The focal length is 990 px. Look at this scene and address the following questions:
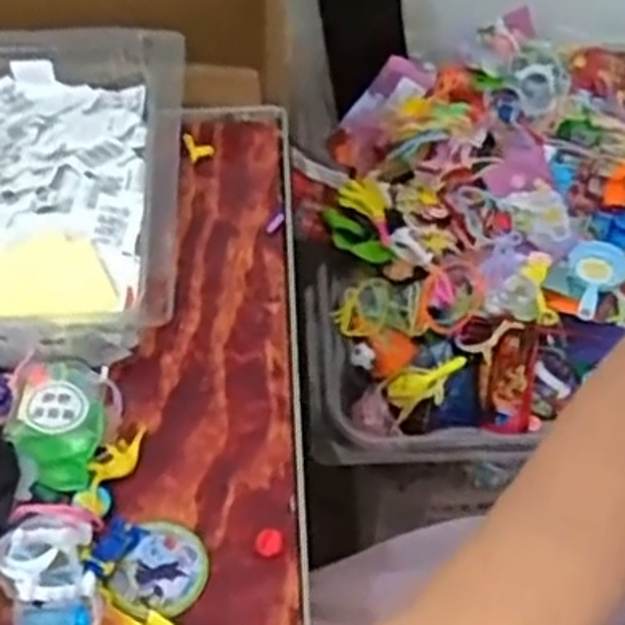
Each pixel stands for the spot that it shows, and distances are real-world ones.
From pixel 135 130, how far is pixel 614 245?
0.40 meters

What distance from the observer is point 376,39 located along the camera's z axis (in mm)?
921

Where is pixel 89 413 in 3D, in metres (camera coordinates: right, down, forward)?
(-0.103, 0.047, 0.450)

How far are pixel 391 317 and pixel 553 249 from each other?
0.13 metres

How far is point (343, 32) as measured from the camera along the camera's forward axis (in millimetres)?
919

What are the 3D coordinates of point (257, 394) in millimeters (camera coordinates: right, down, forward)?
(-28, 42, 493)

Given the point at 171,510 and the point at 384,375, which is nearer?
the point at 171,510

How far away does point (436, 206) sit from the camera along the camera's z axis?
0.79 m

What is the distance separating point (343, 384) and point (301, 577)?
1.051 ft

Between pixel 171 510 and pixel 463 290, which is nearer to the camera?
pixel 171 510

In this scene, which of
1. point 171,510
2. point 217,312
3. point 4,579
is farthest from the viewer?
point 217,312

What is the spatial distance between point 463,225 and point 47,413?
415mm

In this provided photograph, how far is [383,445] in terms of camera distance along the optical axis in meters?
0.69

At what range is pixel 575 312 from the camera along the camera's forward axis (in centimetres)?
73.4

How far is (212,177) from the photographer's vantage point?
0.58 metres

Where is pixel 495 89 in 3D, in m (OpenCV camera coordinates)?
(0.151, -0.183, 0.849)

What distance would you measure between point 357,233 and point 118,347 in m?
0.34

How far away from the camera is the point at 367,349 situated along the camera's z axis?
75.0 centimetres

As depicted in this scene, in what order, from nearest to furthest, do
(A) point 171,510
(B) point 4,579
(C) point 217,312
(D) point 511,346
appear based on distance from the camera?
(B) point 4,579
(A) point 171,510
(C) point 217,312
(D) point 511,346

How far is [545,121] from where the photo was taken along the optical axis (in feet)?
2.77

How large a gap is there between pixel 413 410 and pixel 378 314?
0.258ft

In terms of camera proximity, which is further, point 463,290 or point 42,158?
point 463,290

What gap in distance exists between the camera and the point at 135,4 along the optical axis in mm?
956
